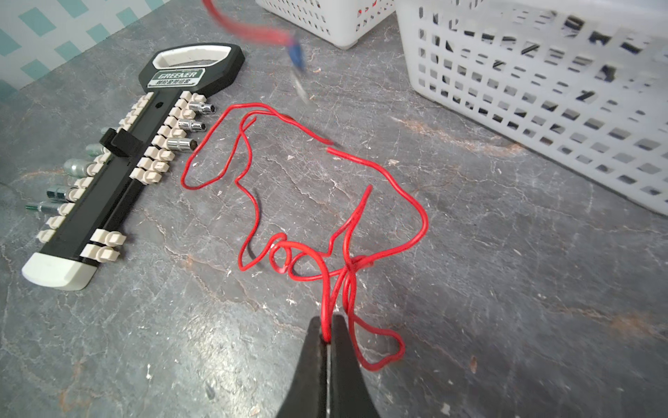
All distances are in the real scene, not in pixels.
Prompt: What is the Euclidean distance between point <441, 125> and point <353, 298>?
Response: 6.0 inches

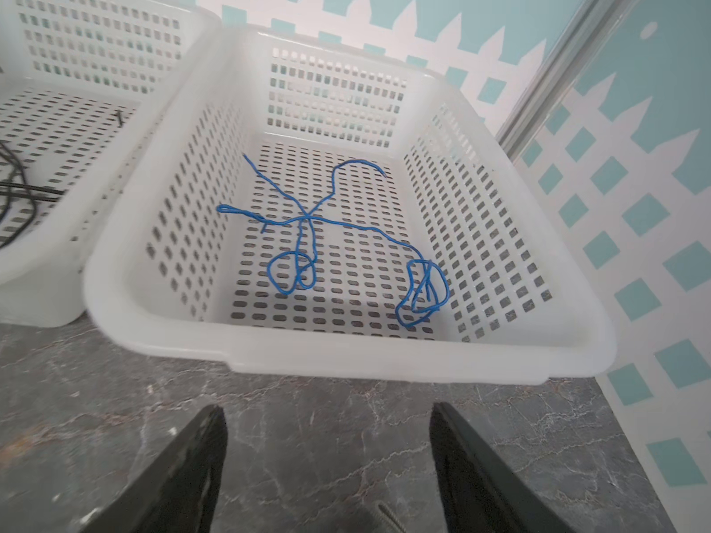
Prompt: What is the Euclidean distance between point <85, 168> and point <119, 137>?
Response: 6.5 inches

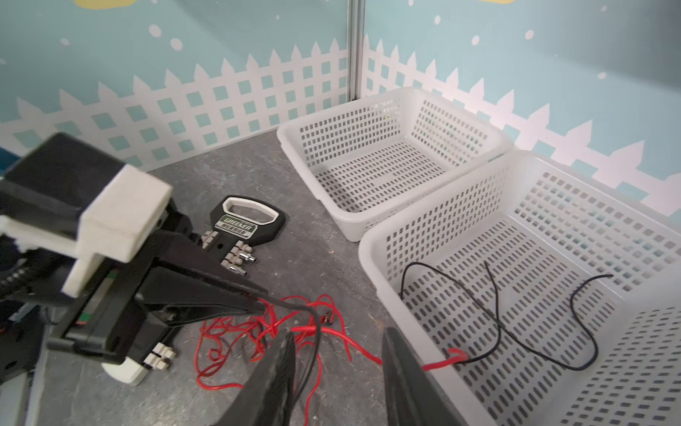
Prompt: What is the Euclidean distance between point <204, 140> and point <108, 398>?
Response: 20.9 inches

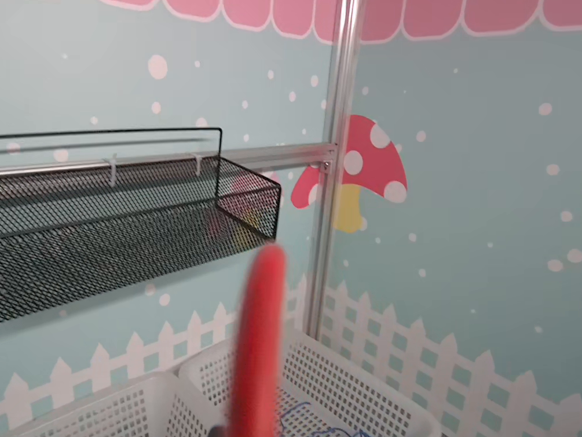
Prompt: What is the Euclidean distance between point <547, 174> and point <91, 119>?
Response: 25.6 inches

